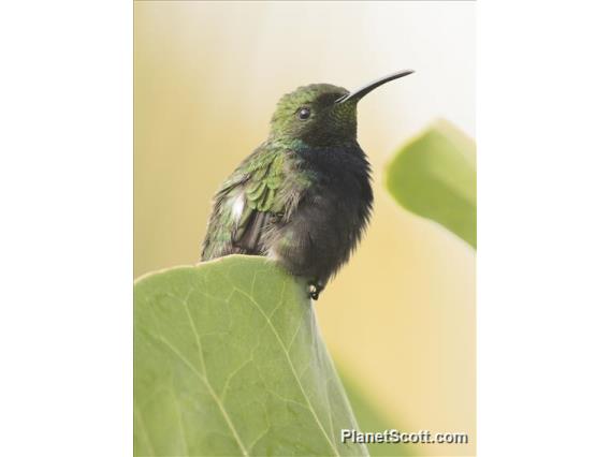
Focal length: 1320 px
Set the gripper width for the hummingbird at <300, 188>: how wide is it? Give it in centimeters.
3.9 centimeters
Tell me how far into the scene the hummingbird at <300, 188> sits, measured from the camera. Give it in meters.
0.375 meters
